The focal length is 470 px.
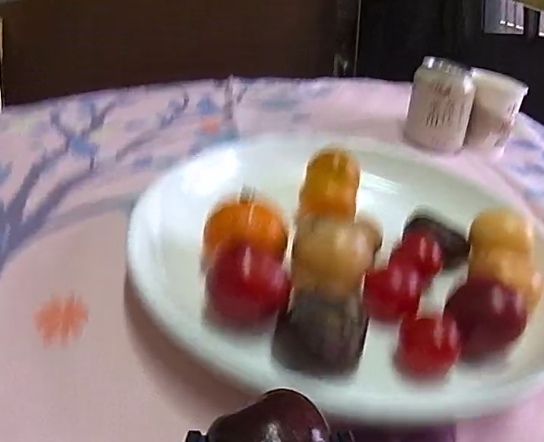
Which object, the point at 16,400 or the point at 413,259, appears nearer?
the point at 16,400

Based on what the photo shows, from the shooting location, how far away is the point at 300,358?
185 mm

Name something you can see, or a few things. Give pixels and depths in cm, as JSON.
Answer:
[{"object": "white plate", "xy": [168, 226], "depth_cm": 26.6}]

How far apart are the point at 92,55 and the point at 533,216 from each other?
1015 millimetres

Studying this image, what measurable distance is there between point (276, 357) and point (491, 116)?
15.88 inches

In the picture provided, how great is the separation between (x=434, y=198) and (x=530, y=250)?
0.095m

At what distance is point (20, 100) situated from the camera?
101.6 cm

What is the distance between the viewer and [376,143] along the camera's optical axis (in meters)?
0.471

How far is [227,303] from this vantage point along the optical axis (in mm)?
200

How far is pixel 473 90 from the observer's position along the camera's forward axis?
448 mm

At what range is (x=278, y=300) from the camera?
204mm

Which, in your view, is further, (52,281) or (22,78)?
(22,78)

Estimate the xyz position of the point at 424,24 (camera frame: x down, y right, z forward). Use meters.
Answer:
(-0.517, 0.376, 1.080)

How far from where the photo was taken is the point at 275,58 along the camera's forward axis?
1.156m

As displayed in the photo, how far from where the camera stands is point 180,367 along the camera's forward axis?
0.673 ft

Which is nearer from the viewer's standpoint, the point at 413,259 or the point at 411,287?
the point at 411,287

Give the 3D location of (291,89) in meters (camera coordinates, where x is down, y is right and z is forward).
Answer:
(-0.173, 0.024, 0.596)

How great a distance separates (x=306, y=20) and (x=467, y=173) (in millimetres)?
844
